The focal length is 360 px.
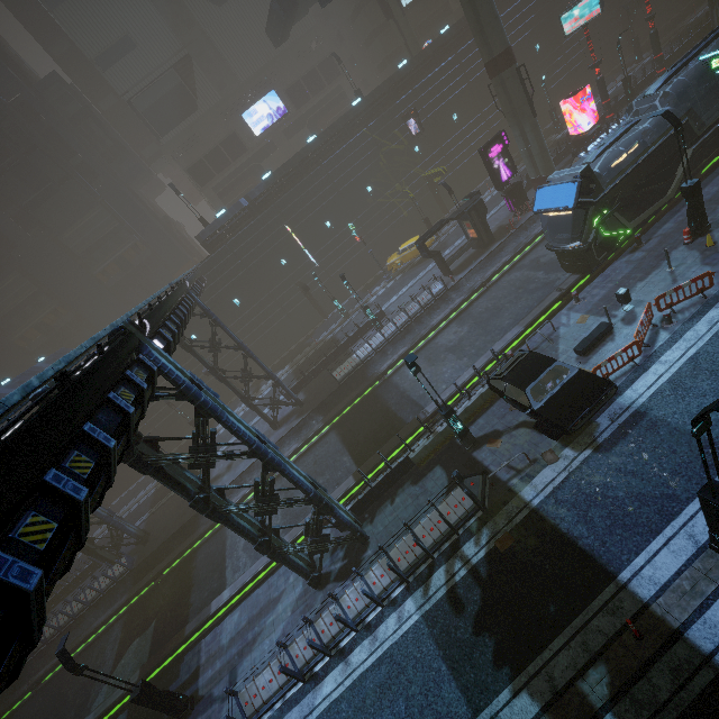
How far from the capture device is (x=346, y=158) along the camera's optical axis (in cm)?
3553

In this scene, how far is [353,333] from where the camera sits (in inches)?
1172

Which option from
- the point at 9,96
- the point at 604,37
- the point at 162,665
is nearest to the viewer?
the point at 162,665

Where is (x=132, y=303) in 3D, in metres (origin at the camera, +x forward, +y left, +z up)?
(45.88, 29.03, 7.10)

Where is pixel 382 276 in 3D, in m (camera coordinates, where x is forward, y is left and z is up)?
(37.97, -2.43, 8.72)

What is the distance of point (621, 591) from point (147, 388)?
43.1 feet

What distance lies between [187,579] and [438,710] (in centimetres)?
1849

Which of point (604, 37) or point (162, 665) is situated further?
point (604, 37)

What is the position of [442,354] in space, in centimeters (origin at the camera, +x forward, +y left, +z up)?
(2328, -535, 33)

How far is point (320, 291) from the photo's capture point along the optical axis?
38.5 m

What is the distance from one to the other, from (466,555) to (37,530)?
11784mm

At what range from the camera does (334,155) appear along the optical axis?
115 feet

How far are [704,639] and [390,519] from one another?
9516 mm

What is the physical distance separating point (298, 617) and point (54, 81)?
57.9 meters

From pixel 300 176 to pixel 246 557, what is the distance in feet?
107

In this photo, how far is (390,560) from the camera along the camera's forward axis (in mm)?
12859

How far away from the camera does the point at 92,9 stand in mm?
37375

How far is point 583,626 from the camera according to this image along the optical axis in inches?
358

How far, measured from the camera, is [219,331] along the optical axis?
3641 centimetres

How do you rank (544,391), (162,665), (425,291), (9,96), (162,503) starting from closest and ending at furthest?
(544,391)
(162,665)
(425,291)
(162,503)
(9,96)

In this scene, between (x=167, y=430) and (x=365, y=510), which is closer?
(x=365, y=510)

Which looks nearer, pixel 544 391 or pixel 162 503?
pixel 544 391

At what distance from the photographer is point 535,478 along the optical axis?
1259 cm
